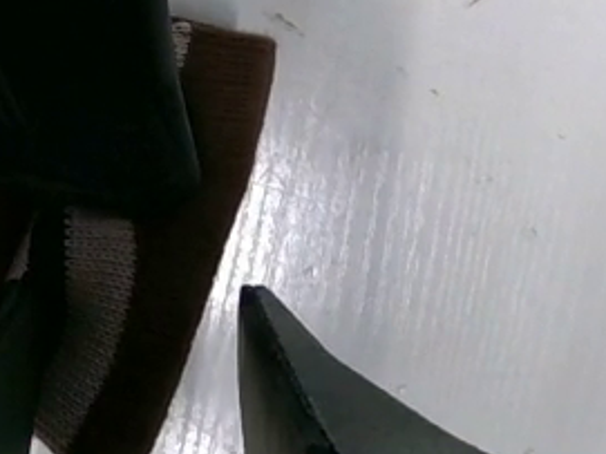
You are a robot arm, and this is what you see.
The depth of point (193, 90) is 0.15 meters.
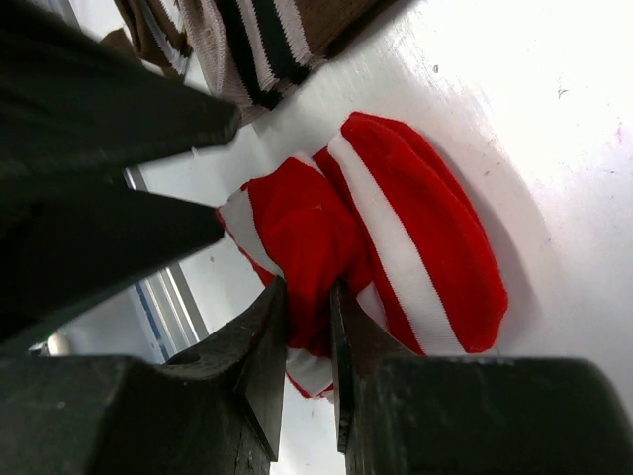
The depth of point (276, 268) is 0.13 meters.
